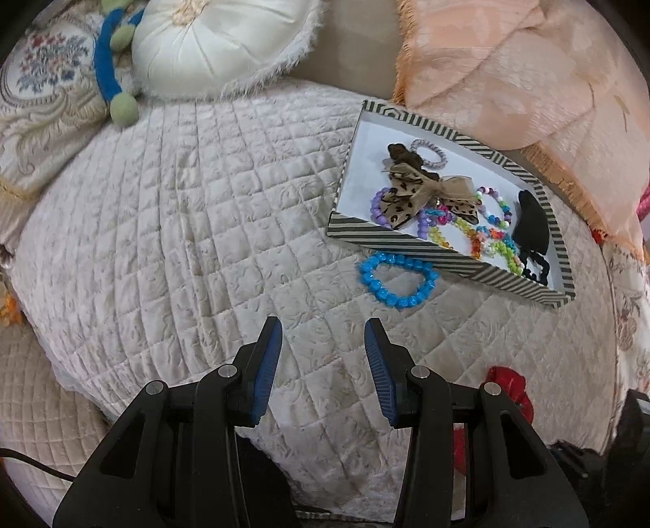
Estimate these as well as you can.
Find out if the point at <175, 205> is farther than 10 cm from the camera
Yes

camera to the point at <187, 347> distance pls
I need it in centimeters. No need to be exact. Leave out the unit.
17

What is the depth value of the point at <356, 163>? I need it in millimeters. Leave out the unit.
271

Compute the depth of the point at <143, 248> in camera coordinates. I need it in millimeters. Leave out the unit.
194

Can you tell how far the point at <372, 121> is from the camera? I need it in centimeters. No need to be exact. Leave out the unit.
32

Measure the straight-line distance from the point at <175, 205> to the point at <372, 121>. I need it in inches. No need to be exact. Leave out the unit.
11

